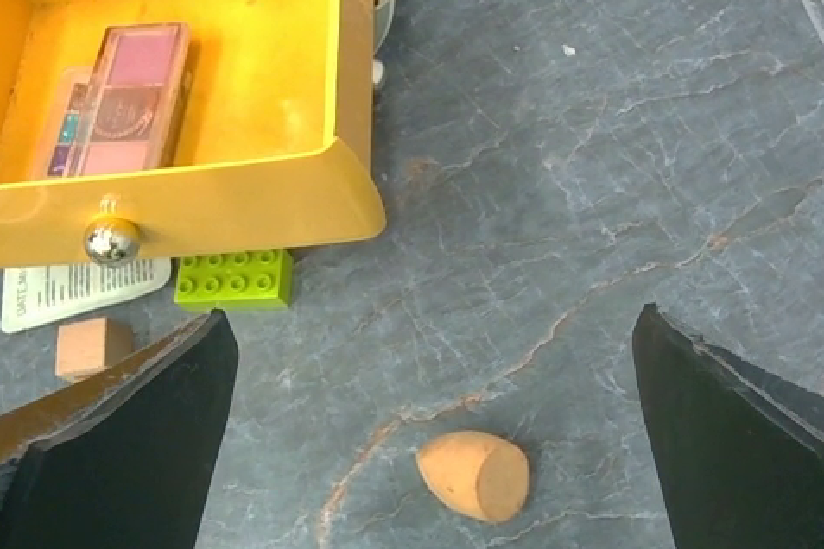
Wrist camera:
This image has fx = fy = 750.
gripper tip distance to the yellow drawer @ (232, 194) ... 7 in.
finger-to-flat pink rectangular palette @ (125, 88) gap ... 11 in.
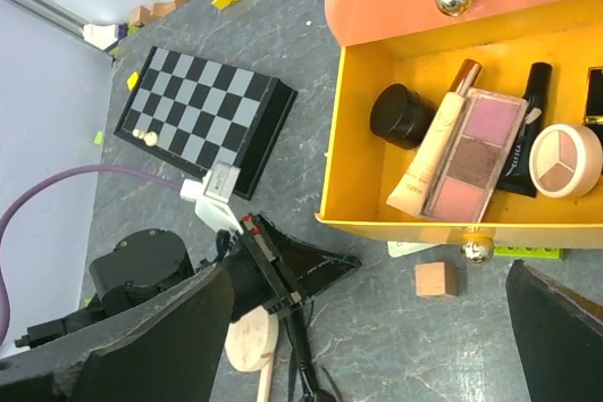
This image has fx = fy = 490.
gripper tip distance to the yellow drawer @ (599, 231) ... 7 in.
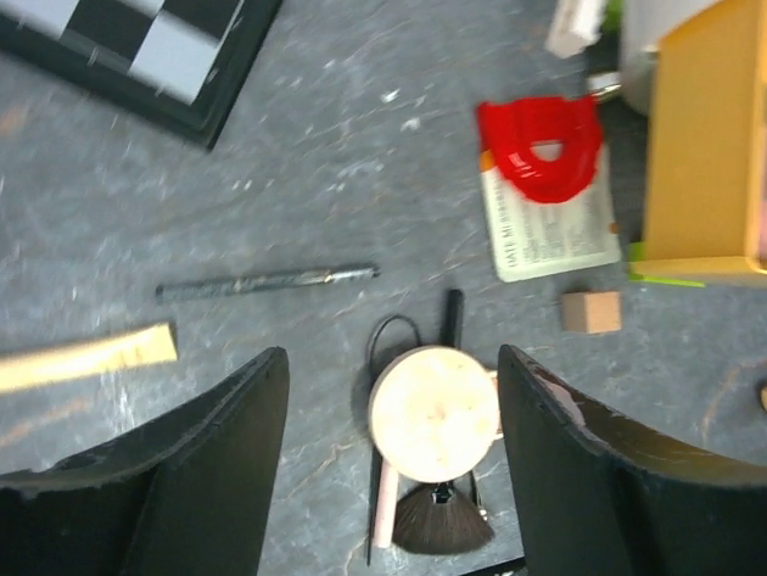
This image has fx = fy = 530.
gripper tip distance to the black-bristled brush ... 10 in.
